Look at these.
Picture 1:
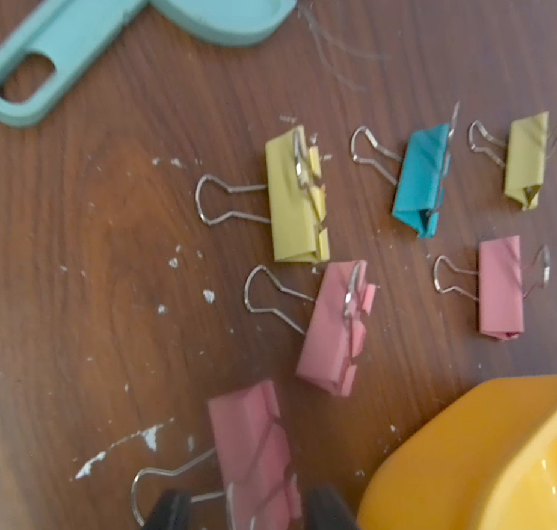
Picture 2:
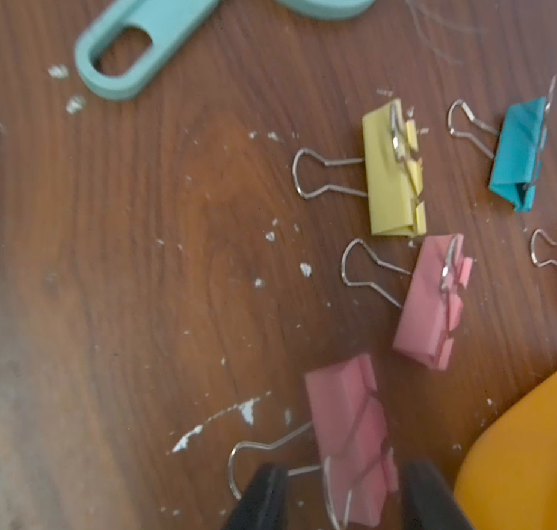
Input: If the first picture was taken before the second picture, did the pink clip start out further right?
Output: no
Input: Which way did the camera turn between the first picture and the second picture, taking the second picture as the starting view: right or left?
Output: right
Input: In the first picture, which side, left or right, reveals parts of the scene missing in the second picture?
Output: right
